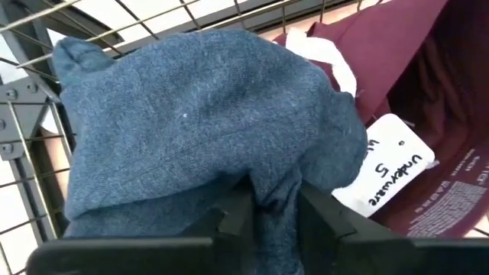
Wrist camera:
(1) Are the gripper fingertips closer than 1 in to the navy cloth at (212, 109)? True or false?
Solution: false
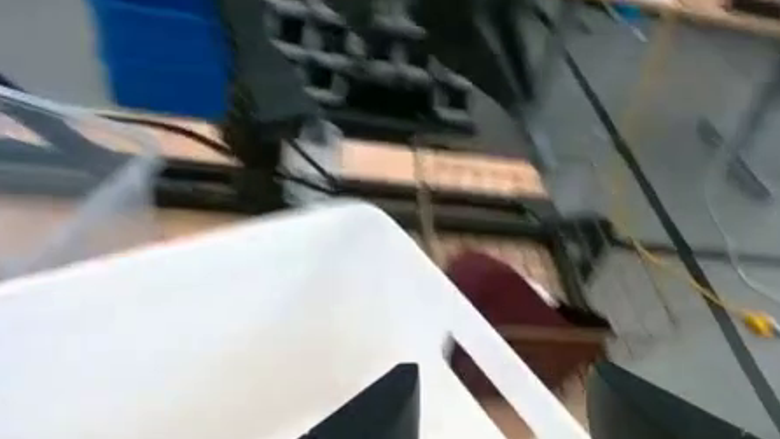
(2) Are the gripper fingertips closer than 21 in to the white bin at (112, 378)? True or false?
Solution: true
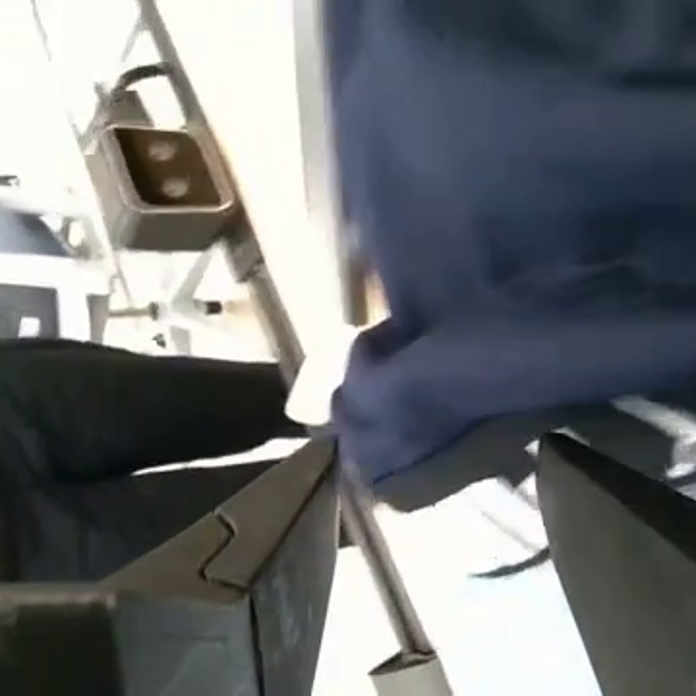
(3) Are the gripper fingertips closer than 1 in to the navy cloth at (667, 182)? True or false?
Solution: false
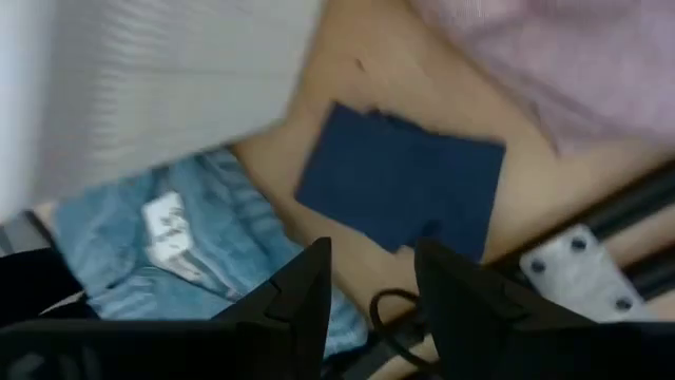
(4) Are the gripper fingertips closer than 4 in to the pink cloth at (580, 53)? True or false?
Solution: false
